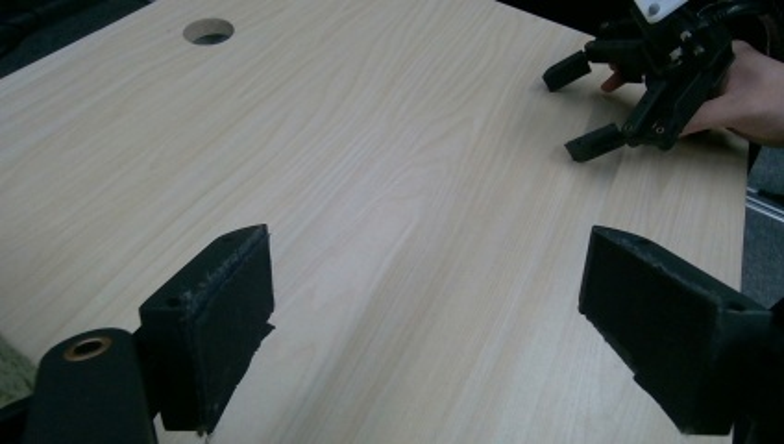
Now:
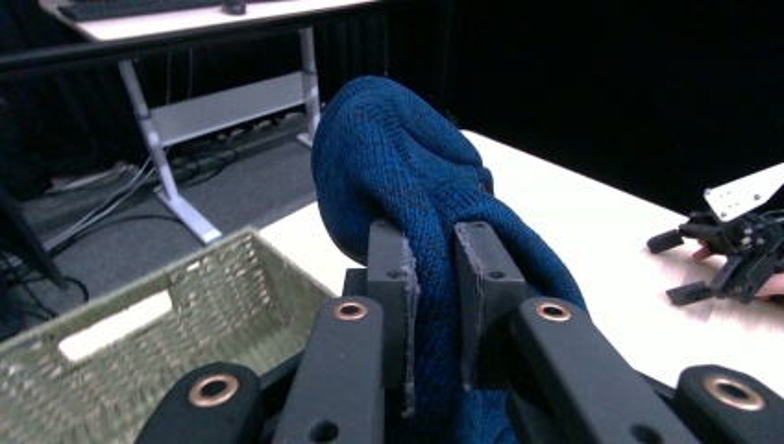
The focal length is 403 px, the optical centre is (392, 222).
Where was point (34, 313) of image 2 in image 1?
out of view
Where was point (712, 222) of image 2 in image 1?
[631, 32]
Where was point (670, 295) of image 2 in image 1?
[570, 148]
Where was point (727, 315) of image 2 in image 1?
[637, 168]
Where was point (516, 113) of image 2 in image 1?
out of view
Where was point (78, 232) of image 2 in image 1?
out of view
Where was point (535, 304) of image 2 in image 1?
on the gripper
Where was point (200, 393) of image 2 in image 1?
on the gripper
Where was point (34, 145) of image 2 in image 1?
out of view
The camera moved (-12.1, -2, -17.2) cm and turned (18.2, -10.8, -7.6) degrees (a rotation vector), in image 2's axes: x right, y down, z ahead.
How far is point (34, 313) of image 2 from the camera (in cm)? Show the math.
Match in image 1: out of view, so can't triangulate
Depth by eye ≈ 123.1 cm
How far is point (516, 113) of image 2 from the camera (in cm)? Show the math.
Match in image 1: out of view, so can't triangulate
Depth by eye ≈ 164.0 cm
